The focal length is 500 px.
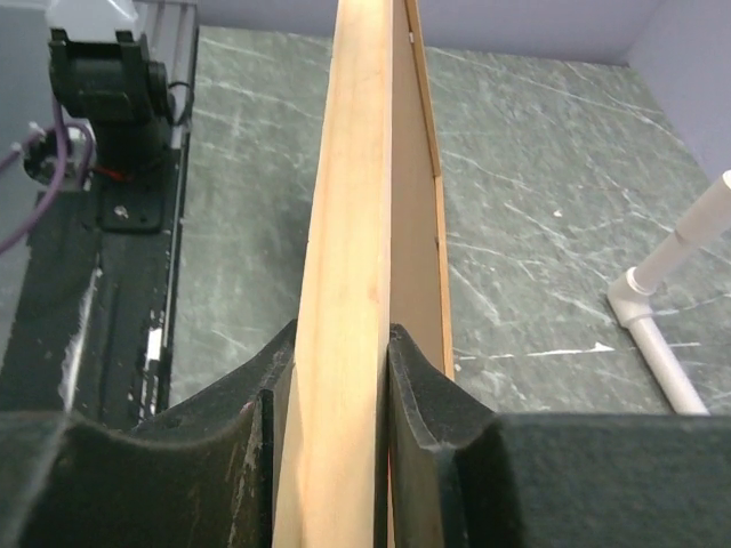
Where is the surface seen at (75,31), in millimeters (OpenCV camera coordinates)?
(-227, -191, 385)

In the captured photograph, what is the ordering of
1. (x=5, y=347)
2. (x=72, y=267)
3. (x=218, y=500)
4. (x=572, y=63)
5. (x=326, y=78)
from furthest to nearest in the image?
(x=572, y=63) > (x=326, y=78) > (x=72, y=267) > (x=5, y=347) > (x=218, y=500)

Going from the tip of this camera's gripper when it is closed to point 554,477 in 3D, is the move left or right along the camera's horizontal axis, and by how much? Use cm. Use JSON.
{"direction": "right", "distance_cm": 1.8}

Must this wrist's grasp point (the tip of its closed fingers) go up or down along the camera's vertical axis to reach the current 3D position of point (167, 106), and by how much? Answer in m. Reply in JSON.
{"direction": "up", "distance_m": 0.173}

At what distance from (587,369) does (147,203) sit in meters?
0.466

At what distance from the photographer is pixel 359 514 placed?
0.094 meters

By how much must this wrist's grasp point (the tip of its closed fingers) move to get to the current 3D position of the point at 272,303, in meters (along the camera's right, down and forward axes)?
(-0.082, 0.009, 0.318)

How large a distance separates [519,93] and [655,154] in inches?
8.43

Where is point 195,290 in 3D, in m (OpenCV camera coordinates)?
(-0.158, 0.015, 0.460)

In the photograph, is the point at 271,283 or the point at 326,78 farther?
the point at 326,78

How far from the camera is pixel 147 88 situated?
16.65 inches

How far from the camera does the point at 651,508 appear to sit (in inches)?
1.20

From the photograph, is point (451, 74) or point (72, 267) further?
point (451, 74)

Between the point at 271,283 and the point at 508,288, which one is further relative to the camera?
the point at 508,288

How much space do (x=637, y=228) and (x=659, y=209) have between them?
60mm

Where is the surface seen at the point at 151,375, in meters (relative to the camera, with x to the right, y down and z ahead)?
(-0.178, 0.084, 0.410)

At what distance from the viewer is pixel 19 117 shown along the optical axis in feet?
1.727

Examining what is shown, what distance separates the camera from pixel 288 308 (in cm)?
46.8

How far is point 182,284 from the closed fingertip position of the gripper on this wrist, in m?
0.353

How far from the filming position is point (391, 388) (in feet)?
0.373

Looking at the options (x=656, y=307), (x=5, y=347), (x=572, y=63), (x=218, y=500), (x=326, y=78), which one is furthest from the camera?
(x=572, y=63)

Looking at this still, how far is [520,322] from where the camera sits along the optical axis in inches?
19.96

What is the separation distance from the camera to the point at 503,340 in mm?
492

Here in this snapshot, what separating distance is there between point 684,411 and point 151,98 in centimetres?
57.0

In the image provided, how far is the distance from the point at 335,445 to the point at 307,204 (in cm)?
45.6

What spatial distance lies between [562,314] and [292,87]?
1.421 ft

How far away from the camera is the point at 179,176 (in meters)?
0.523
